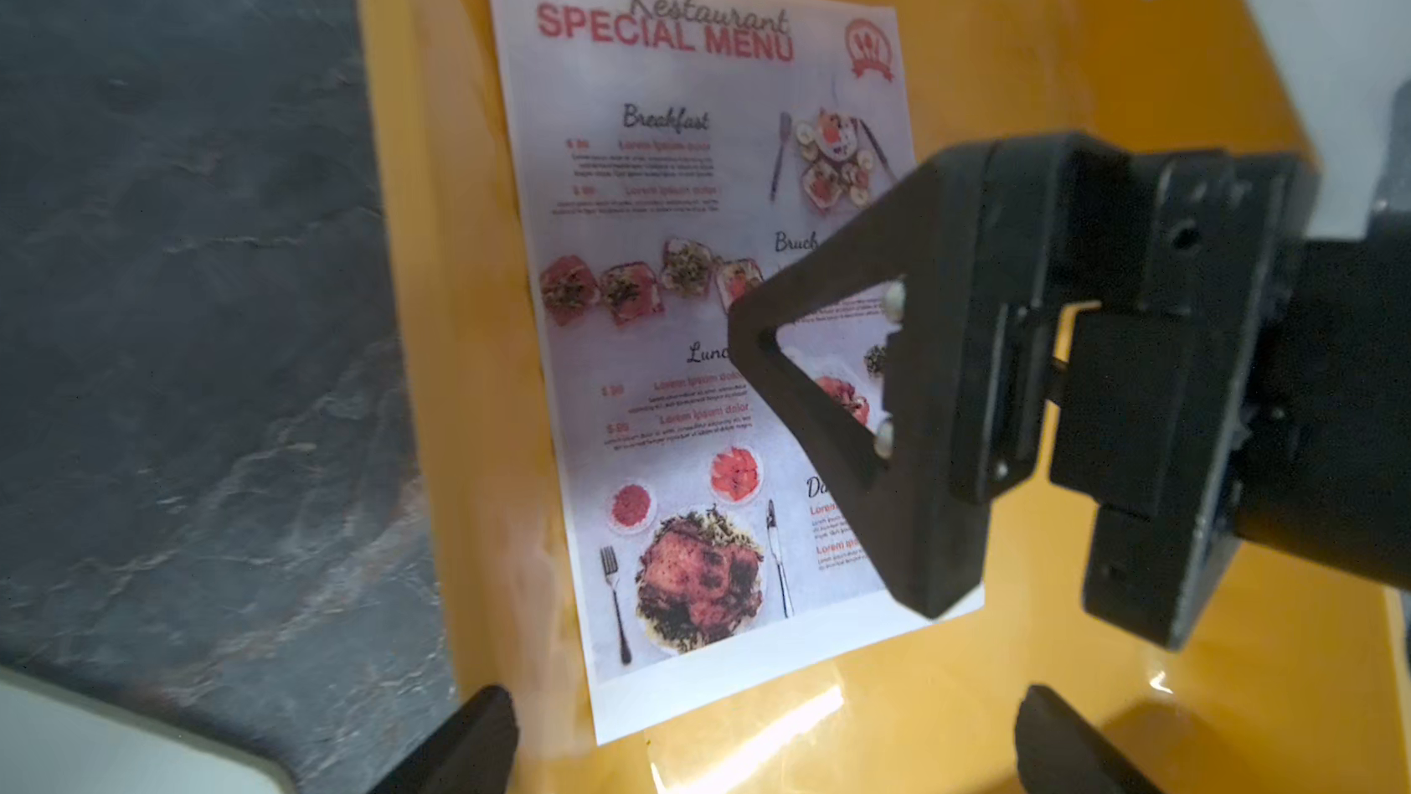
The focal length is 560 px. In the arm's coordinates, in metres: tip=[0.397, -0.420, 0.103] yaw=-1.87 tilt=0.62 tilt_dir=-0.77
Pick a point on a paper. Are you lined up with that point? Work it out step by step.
Paper: pixel (709, 107)
Going straight down, the gripper lands at: (675, 596)
Gap right in the image ≈ 0.010 m
Gap up in the image ≈ 0.147 m
Image right, in the arm's axes = (cos(yaw), sin(yaw)) = (cos(-1.87), sin(-1.87)) = (-0.295, -0.956)
Image up, in the arm's axes = (-sin(yaw), cos(yaw)) = (0.956, -0.295)
Move = gap right · image right + gap up · image up = 0.010 · (-0.295, -0.956) + 0.147 · (0.956, -0.295) = (0.138, -0.053) m
New position = tip + move = (0.397, -0.420) + (0.138, -0.053) = (0.535, -0.473) m
Length of the move = √(0.138² + (-0.053)²) = 0.148 m
Lined up (within 0.02 m)? 0.148 ≥ 0.02, so no
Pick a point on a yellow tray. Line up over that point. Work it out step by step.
Yellow tray: pixel (837, 781)
Going straight down, the gripper lands at: (675, 596)
Gap right in the image ≈ 0.056 m
Gap up in the image ≈ -0.061 m
Image right, in the arm's axes = (cos(yaw), sin(yaw)) = (cos(-1.87), sin(-1.87)) = (-0.295, -0.956)
Image up, in the arm's axes = (-sin(yaw), cos(yaw)) = (0.956, -0.295)
Move = gap right · image right + gap up · image up = 0.056 · (-0.295, -0.956) + (-0.061) · (0.956, -0.295) = (-0.075, -0.036) m
New position = tip + move = (0.397, -0.420) + (-0.075, -0.036) = (0.322, -0.456) m
Length of the move = √((-0.075)² + (-0.036)²) = 0.083 m
Already lined up (within 0.02 m)? 0.083 ≥ 0.02, so no
